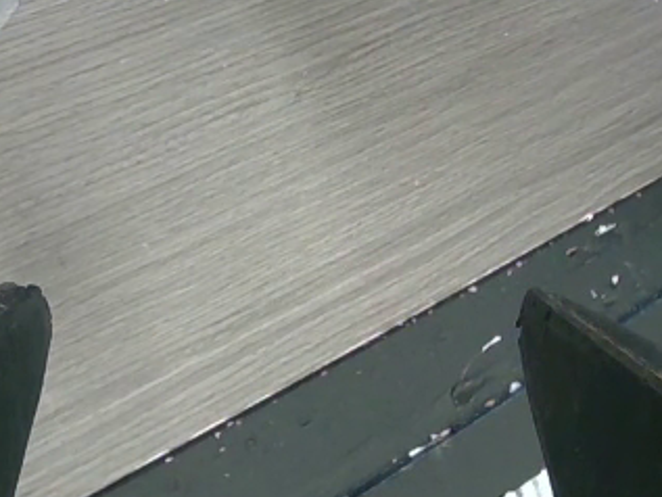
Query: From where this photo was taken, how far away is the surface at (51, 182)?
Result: 313 millimeters
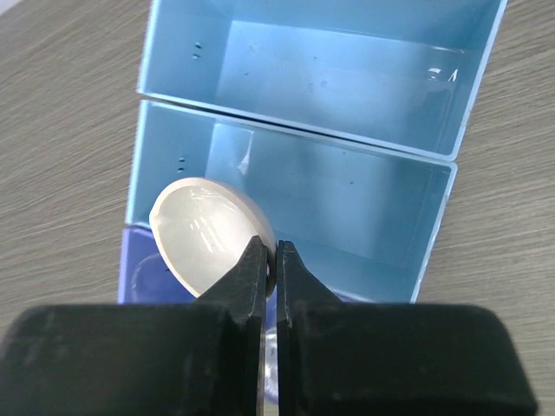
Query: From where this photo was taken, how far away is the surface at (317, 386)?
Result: 30 millimeters
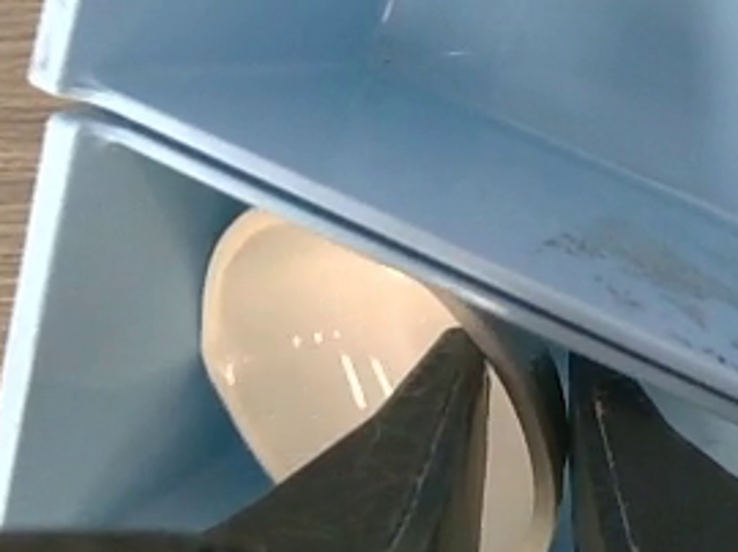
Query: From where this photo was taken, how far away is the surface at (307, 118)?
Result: 148 millimeters
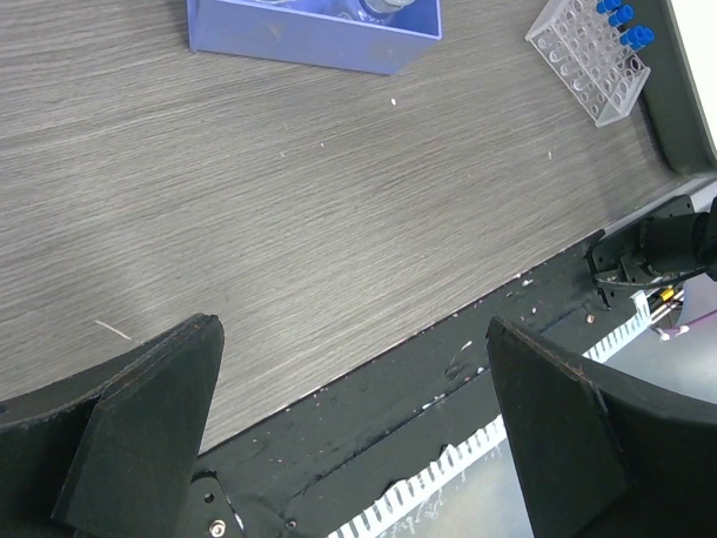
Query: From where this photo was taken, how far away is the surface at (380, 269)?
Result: 380 millimeters
